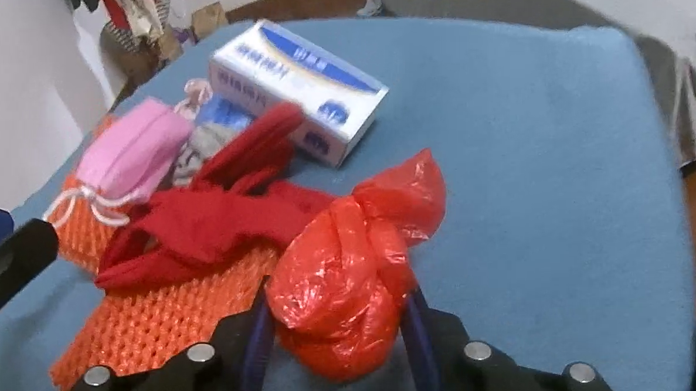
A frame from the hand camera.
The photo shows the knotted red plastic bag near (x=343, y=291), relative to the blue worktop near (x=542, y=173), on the left.
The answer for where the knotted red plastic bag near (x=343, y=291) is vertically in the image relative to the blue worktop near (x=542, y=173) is down.
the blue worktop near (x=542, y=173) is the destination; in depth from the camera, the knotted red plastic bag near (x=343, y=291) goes farther
